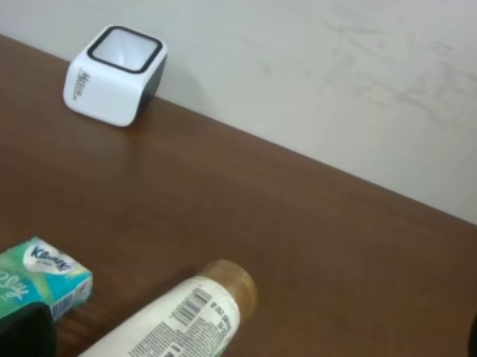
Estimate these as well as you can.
Am I to the right of the barcode seen at (188, 310), meaning I should slide left? Reply YES or NO.
Answer:
YES.
distance gripper fingertips→the turquoise Kleenex pack seen at (33, 275)? (Unit: cm) Spell it out.
Answer:
Twenty-two centimetres.
How far is the barcode seen at (188, 310) in front of your fingers, counting only the gripper's forward direction? (Unit: cm) Spell it out.
Answer:
Thirteen centimetres.
